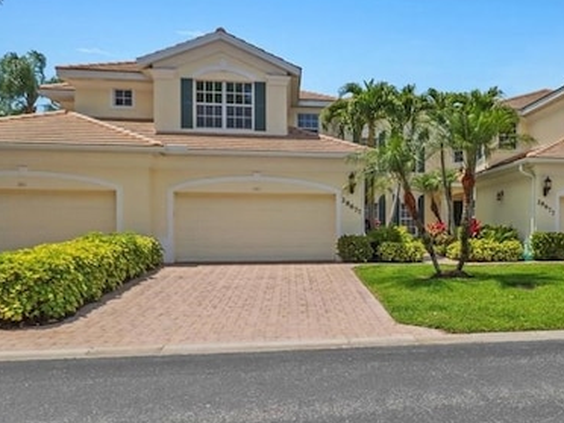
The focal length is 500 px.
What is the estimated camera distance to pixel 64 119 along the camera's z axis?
54.5ft

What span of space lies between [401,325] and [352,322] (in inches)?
30.9

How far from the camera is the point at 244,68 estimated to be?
17608 mm

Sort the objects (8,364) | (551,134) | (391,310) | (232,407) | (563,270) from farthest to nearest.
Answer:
1. (551,134)
2. (563,270)
3. (391,310)
4. (8,364)
5. (232,407)

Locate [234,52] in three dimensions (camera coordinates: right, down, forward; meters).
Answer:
(-1.69, -5.64, 17.45)

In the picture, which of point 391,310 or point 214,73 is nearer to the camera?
point 391,310

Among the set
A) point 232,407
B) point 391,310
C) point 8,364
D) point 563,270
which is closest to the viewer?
point 232,407

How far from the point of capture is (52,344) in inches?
279

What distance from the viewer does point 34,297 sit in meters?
7.97

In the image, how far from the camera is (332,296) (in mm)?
10782

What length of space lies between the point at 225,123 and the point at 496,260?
1043cm

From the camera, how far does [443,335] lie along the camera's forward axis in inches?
300

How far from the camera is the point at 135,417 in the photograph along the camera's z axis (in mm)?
4768

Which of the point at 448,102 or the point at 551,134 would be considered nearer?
the point at 448,102

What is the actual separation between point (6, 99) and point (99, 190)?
2307cm

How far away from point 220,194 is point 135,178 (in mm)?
2742

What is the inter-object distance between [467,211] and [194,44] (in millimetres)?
10617

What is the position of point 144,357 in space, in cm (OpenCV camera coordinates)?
(-179, 188, 669)

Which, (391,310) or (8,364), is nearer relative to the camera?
(8,364)

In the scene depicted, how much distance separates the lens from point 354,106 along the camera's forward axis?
2150cm

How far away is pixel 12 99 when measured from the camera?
110 ft

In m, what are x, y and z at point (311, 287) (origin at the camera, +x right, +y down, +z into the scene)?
(0.69, 1.74, 11.88)

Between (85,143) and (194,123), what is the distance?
3.96 meters
